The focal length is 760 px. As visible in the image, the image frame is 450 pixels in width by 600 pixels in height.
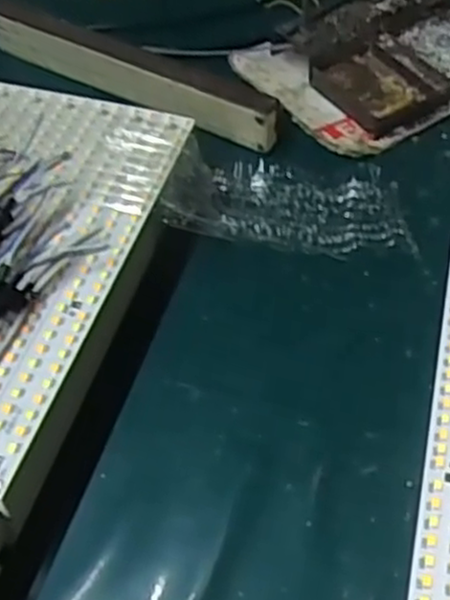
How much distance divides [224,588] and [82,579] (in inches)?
2.02

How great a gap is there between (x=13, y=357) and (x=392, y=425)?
153 millimetres

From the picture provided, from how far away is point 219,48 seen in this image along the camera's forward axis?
48.0cm

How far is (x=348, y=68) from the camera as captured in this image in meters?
0.446

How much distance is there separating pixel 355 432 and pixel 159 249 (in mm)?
117

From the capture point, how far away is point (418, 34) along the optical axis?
46.7cm

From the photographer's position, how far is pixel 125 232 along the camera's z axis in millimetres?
333

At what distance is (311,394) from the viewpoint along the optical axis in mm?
321

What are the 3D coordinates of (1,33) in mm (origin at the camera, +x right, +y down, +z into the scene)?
(-136, -163, 470)

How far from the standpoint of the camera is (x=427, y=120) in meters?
0.425

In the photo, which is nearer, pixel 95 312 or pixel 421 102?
pixel 95 312

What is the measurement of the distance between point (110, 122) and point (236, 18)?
17.1 cm

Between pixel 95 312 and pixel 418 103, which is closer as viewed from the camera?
pixel 95 312

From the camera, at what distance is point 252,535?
284 mm

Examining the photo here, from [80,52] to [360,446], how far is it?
11.18 inches

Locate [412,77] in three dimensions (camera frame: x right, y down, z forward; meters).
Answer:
(0.110, -0.131, 0.439)

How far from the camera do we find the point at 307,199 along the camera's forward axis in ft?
1.273

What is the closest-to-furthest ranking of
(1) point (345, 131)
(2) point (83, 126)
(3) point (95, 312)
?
1. (3) point (95, 312)
2. (2) point (83, 126)
3. (1) point (345, 131)

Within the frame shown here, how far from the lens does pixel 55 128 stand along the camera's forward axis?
375 mm

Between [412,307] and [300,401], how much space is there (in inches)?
2.89

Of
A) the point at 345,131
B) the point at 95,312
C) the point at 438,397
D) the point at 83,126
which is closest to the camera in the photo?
the point at 438,397

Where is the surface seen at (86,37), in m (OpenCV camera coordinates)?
(-0.080, -0.152, 0.442)

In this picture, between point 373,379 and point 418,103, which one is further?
point 418,103
